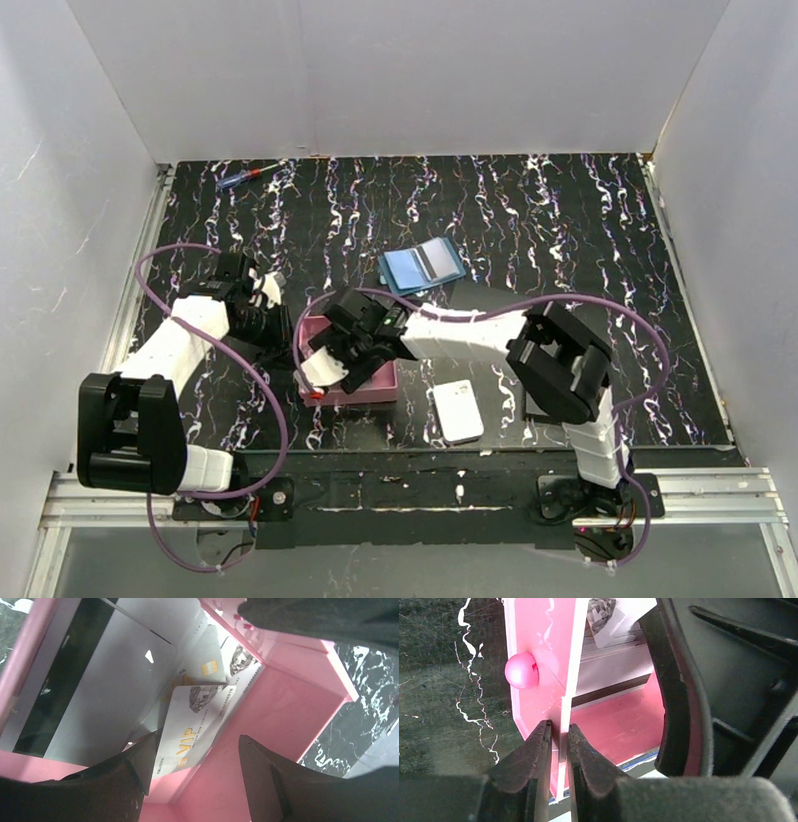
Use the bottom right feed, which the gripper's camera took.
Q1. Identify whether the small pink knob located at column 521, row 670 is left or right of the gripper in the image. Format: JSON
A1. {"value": "left"}

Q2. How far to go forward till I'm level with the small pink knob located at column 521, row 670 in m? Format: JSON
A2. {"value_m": 0.010}

